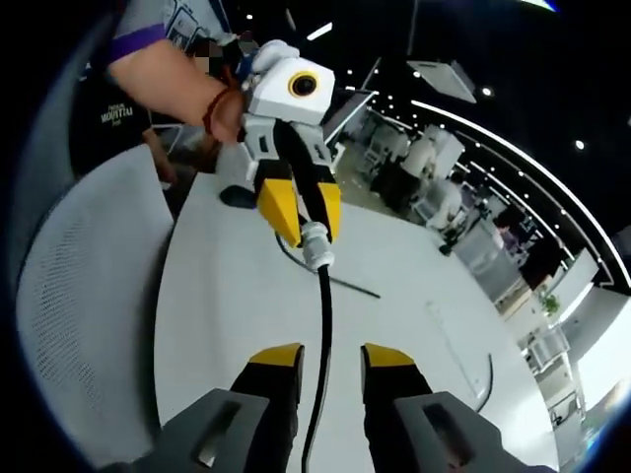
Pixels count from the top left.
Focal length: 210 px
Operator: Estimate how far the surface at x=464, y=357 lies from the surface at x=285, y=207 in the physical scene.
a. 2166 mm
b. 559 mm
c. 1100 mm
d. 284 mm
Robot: b
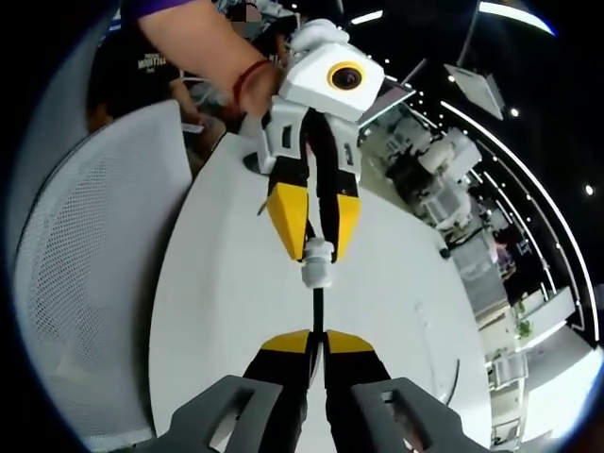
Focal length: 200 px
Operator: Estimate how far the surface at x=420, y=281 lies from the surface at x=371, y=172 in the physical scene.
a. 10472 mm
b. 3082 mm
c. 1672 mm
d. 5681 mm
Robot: b
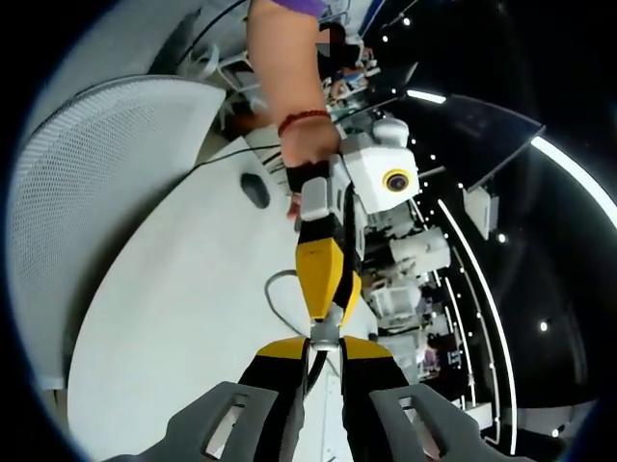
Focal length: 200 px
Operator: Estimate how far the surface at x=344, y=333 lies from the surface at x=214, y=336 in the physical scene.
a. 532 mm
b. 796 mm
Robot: a
